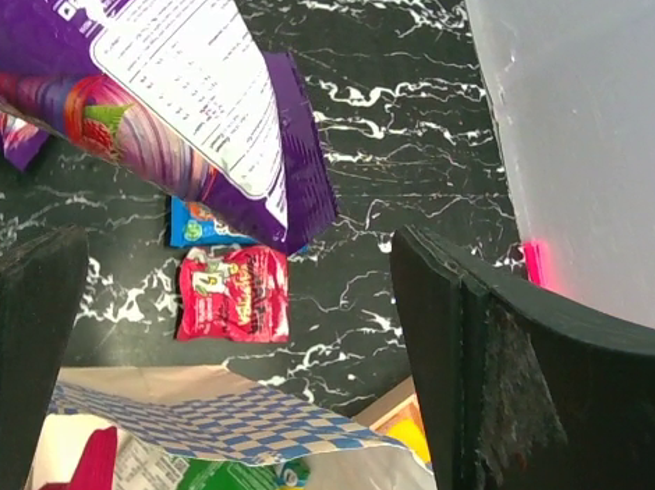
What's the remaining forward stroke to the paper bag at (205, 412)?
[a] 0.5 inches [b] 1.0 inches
a

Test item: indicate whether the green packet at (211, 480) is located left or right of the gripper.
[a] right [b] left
b

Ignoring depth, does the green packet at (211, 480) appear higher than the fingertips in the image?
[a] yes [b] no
b

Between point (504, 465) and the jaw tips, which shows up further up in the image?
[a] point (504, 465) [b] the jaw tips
b

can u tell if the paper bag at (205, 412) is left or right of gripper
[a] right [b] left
b

